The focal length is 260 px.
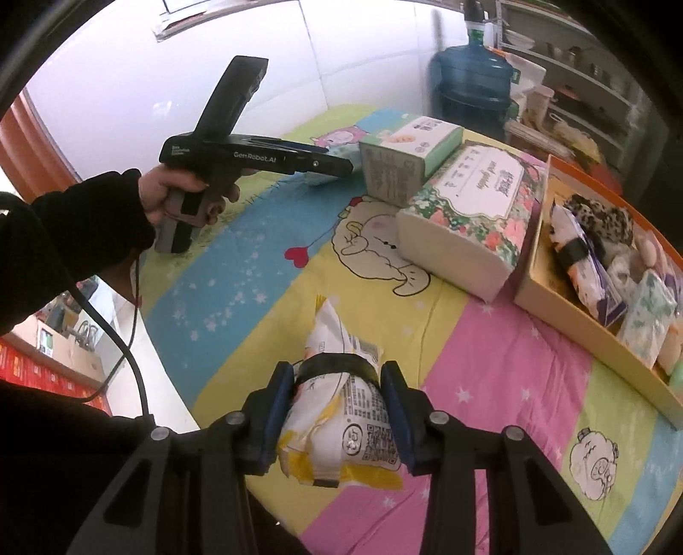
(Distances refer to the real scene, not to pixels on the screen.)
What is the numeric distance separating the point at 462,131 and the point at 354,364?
240 mm

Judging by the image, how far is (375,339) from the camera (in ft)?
0.590

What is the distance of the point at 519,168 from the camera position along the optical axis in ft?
0.536

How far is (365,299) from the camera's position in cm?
19.7

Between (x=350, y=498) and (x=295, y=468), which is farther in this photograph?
(x=350, y=498)

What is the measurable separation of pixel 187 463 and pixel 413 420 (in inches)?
3.05

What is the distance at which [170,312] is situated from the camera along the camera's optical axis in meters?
0.232

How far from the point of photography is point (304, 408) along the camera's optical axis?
91 mm

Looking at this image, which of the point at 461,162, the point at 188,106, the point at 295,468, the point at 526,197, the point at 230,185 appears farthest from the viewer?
the point at 188,106

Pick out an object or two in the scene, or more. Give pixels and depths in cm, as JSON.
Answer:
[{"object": "yellow snack packet", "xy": [337, 427], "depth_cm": 8.6}]

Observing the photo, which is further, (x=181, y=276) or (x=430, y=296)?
(x=181, y=276)

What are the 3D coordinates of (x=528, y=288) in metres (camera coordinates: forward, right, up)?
(0.144, 0.128, 0.007)

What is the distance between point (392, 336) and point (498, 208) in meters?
0.116

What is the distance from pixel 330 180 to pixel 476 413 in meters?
0.256

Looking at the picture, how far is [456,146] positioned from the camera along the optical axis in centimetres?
19.5

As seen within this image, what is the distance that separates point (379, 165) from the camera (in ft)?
0.682

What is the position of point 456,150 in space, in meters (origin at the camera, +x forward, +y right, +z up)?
(0.193, 0.107, 0.134)

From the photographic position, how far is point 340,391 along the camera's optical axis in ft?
0.321
